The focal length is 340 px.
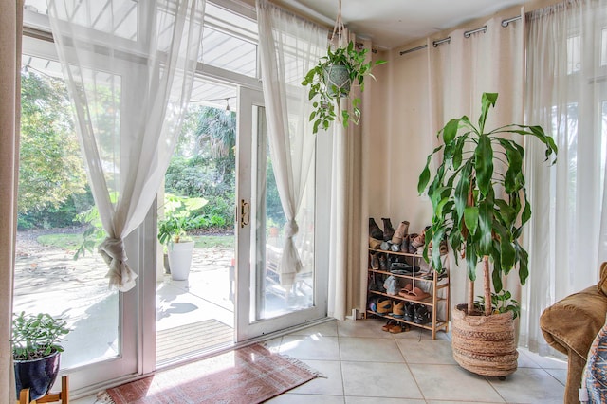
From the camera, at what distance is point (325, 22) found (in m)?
2.91

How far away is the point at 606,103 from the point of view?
225cm

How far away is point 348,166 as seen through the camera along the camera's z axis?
307 cm

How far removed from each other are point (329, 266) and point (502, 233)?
146cm

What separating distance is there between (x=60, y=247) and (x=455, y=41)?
10.7 feet

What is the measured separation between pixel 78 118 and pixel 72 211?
51 cm

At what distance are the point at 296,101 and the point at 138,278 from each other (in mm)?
1678

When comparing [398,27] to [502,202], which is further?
[398,27]

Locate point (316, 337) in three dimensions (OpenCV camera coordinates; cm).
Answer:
(10, 109, 278)

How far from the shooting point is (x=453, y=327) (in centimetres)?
235

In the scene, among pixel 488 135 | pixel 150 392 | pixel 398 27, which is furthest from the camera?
pixel 398 27

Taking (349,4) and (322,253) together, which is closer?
(349,4)

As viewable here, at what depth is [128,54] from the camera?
1911 mm

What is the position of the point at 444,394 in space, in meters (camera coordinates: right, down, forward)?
(0.82, 1.12, 2.00)

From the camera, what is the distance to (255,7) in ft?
8.30

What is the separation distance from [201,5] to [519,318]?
10.2ft

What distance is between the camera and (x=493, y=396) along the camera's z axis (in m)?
1.98

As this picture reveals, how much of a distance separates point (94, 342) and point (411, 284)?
8.16 ft

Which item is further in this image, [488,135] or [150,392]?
[488,135]

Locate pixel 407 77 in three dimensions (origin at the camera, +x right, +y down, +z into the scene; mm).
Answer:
(1011, -1214, 3348)

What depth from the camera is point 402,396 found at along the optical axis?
1.96 m

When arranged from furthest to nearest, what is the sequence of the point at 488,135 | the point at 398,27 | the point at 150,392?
1. the point at 398,27
2. the point at 488,135
3. the point at 150,392

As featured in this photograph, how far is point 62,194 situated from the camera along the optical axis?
1.86 meters
